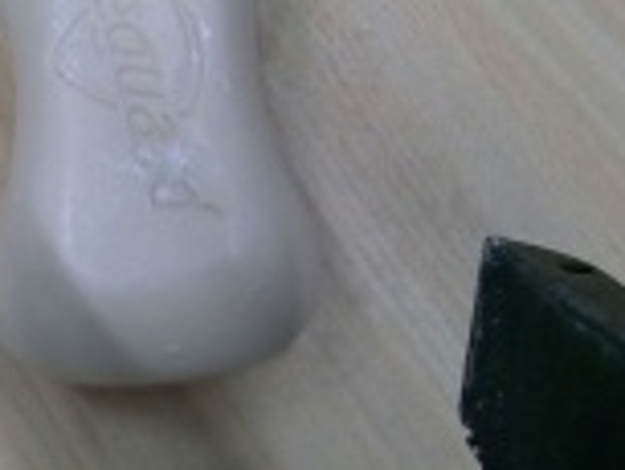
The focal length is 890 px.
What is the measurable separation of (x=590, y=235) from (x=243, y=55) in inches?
3.01

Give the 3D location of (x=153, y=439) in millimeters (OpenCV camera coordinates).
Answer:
(-27, 35, 149)

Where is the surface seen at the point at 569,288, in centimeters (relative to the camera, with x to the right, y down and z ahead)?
(2.3, 0.5, 9.0)

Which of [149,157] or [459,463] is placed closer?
[149,157]

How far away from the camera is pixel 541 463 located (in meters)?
0.090

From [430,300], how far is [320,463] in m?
0.035

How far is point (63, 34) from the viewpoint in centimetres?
13.0

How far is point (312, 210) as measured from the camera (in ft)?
0.542

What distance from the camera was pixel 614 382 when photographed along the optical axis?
80 millimetres

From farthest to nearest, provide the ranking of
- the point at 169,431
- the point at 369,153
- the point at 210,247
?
1. the point at 369,153
2. the point at 169,431
3. the point at 210,247

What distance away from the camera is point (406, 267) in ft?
0.546

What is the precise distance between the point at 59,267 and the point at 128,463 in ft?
0.137

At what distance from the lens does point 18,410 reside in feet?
0.477

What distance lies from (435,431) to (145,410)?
0.050m

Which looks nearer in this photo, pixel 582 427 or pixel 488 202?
pixel 582 427

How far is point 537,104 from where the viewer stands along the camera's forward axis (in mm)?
180

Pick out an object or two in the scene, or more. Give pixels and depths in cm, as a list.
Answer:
- soap (145, 87): 13.0 cm

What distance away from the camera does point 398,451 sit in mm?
158
